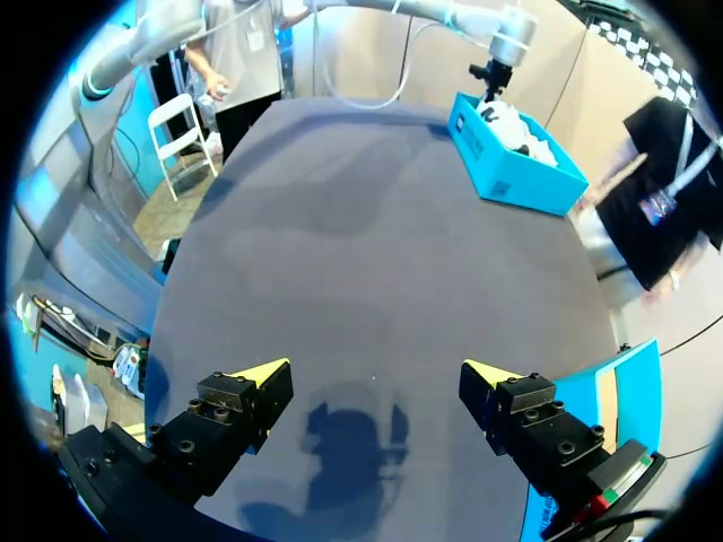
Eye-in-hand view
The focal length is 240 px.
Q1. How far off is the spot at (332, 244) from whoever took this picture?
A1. 38.9 centimeters.

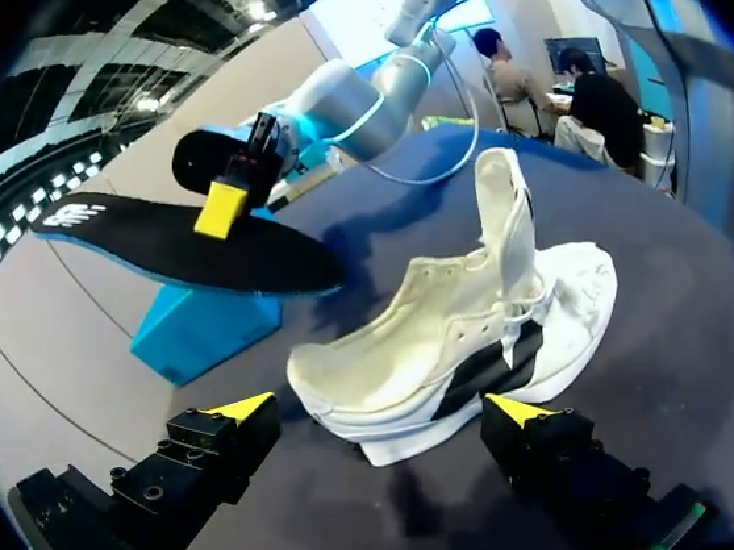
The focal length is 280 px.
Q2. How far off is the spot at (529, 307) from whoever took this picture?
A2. 14.8 centimeters.

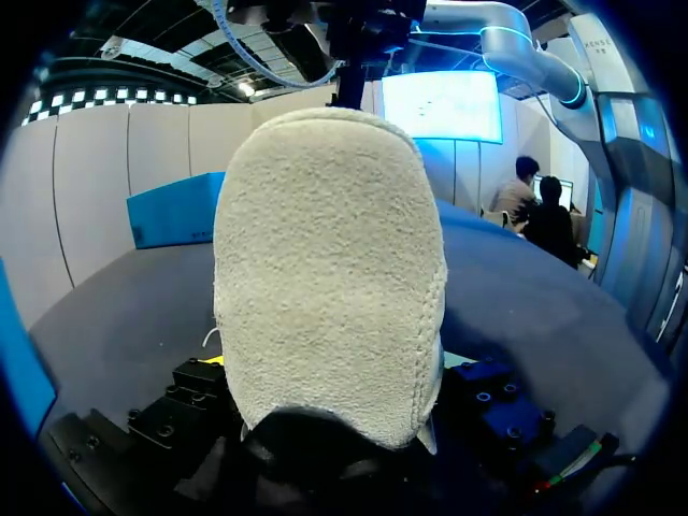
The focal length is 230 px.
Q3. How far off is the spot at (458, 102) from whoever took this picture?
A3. 134.1 centimeters.

